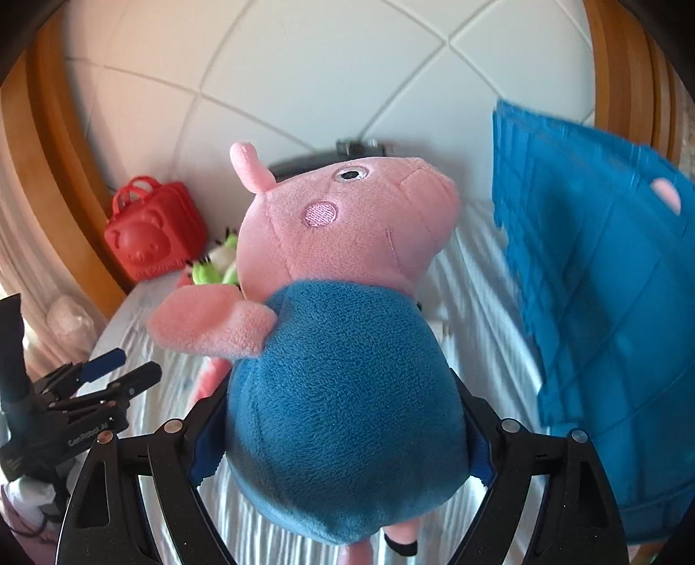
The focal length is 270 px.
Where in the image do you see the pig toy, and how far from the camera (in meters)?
(348, 391), 0.077 meters

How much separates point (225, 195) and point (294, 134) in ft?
0.821

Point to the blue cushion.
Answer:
(608,304)

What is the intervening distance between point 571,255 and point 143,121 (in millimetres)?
907

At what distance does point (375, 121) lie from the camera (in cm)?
49.9

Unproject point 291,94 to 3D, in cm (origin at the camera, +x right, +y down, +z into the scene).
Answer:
(-11.3, -43.9, 45.9)

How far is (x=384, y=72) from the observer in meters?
0.413

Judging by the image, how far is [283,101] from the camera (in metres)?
0.470

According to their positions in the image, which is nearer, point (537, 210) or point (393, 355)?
point (393, 355)

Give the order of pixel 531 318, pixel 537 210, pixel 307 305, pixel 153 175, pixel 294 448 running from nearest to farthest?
pixel 294 448, pixel 307 305, pixel 537 210, pixel 531 318, pixel 153 175

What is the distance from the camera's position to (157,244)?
0.553 m

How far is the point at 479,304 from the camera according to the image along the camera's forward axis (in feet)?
1.329

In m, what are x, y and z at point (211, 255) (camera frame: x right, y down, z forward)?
(-0.259, -0.080, 0.481)

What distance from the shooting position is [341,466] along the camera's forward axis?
6.8 cm

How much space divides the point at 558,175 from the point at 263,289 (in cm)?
28.3

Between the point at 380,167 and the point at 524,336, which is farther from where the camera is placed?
the point at 524,336

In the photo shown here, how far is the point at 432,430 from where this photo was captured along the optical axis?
0.253ft

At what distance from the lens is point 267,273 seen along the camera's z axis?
105 millimetres

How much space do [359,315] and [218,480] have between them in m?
0.352
